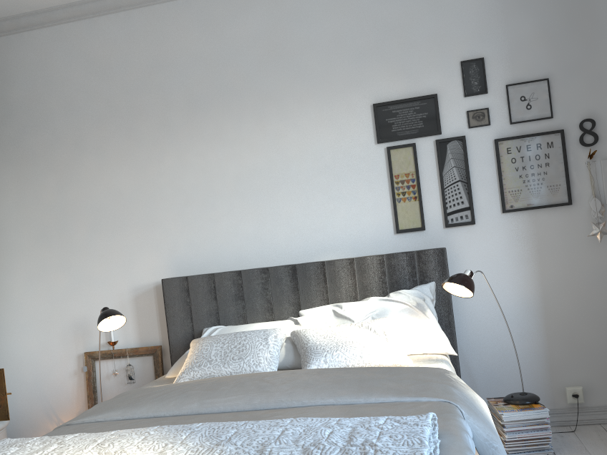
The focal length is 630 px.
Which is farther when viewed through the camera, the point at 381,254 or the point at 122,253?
the point at 122,253

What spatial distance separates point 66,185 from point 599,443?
343 centimetres

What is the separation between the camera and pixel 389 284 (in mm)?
3531

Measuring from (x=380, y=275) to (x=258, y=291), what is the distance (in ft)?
2.34

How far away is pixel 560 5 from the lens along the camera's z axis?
3.54 meters

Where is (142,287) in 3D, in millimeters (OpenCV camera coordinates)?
(-1018, 383, 3996)

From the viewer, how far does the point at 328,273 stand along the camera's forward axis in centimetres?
360

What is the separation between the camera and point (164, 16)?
13.1ft

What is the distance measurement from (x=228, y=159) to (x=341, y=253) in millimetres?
900

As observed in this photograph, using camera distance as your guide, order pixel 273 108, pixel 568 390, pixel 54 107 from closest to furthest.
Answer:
pixel 568 390 < pixel 273 108 < pixel 54 107

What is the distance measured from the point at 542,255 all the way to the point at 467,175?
1.98 feet

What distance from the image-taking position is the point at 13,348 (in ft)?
13.7

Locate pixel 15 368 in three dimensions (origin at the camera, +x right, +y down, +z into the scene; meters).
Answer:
(-1.92, 0.94, 4.17)

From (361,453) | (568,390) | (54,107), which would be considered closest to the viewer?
(361,453)

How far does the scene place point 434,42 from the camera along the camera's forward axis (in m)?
3.67

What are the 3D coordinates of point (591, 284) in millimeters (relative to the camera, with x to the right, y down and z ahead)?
(1574, 312, 3478)

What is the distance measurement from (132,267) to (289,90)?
1.48 metres

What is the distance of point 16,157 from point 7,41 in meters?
0.76

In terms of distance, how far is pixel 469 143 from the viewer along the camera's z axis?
3619mm

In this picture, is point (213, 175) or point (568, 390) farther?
point (213, 175)

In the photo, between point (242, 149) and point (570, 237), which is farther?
point (242, 149)

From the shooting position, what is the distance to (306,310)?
361 centimetres

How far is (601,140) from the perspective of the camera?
3.48 m
